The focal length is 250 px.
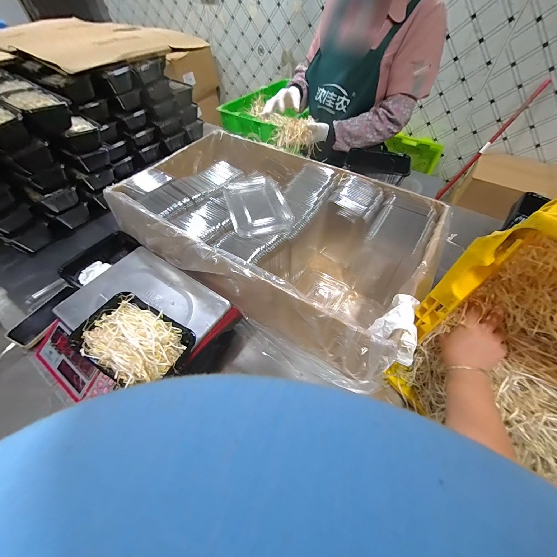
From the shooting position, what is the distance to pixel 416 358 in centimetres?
49.5

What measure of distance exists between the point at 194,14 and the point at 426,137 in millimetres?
2007

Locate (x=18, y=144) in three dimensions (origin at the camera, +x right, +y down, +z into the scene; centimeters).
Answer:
(-64.5, -33.3, 62.7)

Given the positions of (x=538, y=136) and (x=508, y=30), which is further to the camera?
(x=538, y=136)

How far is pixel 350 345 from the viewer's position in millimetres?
388

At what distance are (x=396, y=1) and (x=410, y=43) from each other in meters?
0.114

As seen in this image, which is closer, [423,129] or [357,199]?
[357,199]

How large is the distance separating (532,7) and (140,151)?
6.238 feet

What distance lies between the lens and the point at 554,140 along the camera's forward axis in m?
1.435

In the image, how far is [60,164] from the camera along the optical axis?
0.720 metres

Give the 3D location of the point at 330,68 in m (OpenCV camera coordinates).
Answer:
(0.170, -0.688, 0.830)

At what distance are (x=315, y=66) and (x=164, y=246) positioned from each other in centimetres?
83.7

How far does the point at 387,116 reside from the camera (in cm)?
81.0

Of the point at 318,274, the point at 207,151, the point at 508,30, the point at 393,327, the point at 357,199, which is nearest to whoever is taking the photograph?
the point at 393,327

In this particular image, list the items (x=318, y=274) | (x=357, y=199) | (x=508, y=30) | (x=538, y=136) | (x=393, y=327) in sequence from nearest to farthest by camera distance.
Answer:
(x=393, y=327), (x=357, y=199), (x=318, y=274), (x=508, y=30), (x=538, y=136)

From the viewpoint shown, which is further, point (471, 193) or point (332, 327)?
point (471, 193)

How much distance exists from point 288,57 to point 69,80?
1.577 m

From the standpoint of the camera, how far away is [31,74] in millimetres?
822

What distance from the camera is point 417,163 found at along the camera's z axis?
6.177 feet

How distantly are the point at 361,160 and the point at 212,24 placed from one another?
6.926ft

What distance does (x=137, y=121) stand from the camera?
969 millimetres

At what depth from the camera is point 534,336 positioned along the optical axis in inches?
15.95

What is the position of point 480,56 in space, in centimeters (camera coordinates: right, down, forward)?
(109.0, -119.6, 136.3)
